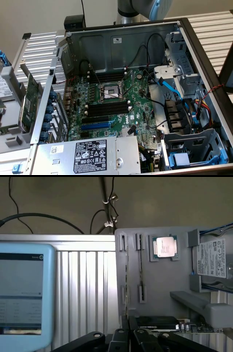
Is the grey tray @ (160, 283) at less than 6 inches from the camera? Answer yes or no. no
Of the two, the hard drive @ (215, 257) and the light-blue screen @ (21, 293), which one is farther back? the light-blue screen
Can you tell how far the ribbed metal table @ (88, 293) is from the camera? 12.7 inches
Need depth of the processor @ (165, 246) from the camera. 12.0 inches
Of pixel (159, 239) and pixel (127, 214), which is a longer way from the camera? pixel (127, 214)
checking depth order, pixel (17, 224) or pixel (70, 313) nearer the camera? pixel (70, 313)
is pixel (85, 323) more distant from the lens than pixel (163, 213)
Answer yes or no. no
